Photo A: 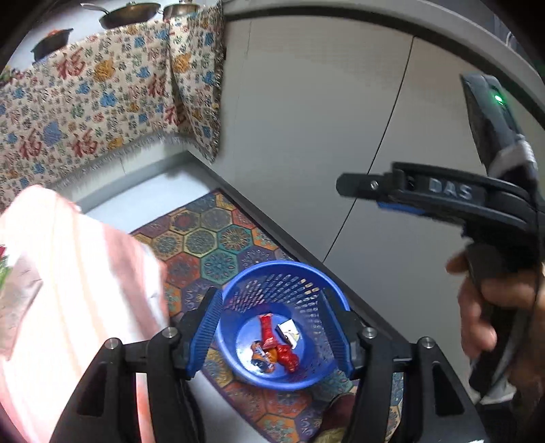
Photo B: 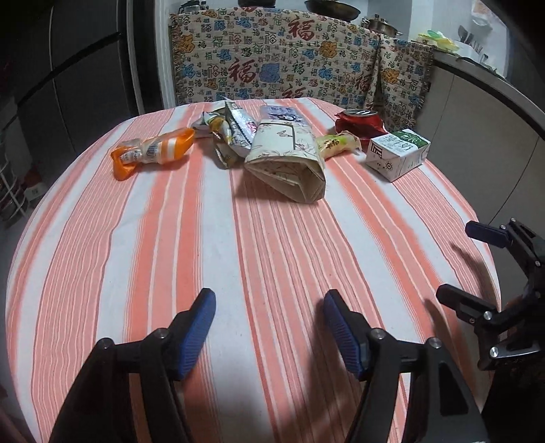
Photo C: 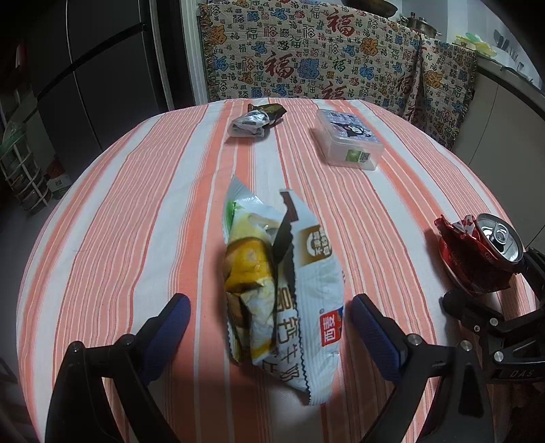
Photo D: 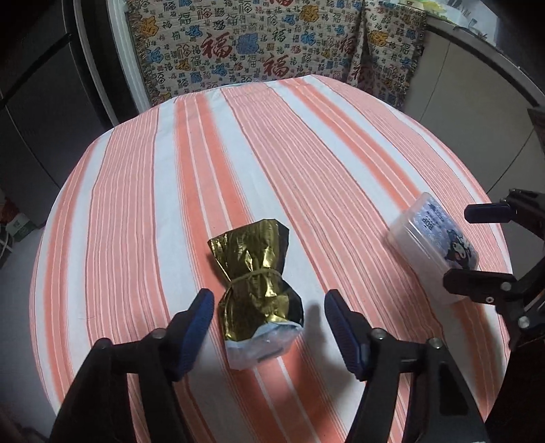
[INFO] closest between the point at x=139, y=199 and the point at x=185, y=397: the point at x=185, y=397
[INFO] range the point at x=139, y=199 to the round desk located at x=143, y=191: 1.0 cm
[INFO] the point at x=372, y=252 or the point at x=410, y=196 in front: the point at x=372, y=252
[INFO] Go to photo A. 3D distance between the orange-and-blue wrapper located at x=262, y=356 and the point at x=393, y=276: 38.6 cm
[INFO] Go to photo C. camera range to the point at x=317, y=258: 7.4 cm
